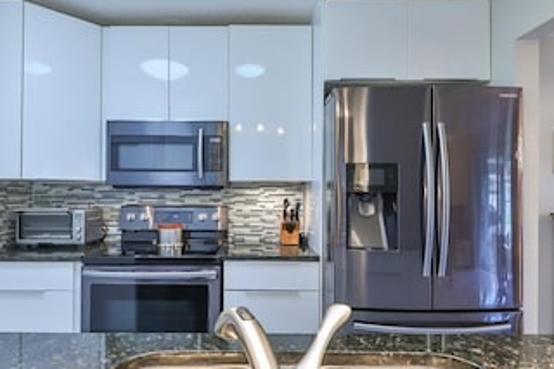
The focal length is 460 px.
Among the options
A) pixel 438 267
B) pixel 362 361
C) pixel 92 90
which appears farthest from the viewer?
pixel 92 90

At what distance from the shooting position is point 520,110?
2258mm

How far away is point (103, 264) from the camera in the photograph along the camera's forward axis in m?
2.45

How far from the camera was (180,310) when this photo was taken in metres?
2.46

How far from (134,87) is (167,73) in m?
0.22

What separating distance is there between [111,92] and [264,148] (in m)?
1.00

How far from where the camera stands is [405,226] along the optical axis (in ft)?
7.31

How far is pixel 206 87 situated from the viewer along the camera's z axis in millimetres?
2815

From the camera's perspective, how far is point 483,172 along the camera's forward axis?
7.33 feet

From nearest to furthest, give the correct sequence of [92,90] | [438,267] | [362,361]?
[362,361]
[438,267]
[92,90]

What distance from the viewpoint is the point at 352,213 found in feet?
7.49

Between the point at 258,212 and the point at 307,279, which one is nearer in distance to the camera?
the point at 307,279

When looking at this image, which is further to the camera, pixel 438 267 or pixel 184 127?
pixel 184 127

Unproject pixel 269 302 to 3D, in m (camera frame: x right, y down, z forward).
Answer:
(-0.05, 0.63, 2.54)

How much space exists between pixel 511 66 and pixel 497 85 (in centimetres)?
11

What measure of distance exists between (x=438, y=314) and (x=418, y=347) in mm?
1246

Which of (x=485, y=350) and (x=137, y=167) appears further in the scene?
(x=137, y=167)

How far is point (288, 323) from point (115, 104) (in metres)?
1.64

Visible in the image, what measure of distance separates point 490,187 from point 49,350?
197cm

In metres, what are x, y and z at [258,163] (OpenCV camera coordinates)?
(-0.12, -0.13, 2.85)

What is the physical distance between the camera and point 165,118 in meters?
2.80

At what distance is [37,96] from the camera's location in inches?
100.0

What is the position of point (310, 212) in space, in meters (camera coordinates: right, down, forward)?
(0.20, 0.17, 2.93)
